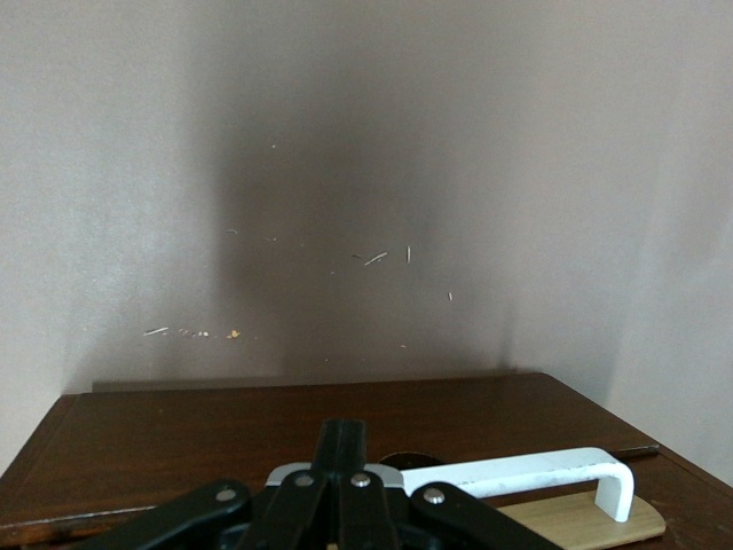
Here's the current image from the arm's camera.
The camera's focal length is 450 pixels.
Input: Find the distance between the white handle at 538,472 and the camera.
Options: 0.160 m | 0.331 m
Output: 0.160 m
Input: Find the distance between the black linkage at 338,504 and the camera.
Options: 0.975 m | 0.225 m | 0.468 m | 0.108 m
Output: 0.108 m
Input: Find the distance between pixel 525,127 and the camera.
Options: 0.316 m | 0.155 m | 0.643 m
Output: 0.316 m
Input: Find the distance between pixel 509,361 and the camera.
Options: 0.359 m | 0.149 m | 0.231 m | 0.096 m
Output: 0.359 m
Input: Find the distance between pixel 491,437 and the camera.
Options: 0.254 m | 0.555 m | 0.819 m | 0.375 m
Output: 0.254 m
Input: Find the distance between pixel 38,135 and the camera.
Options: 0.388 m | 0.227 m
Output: 0.227 m
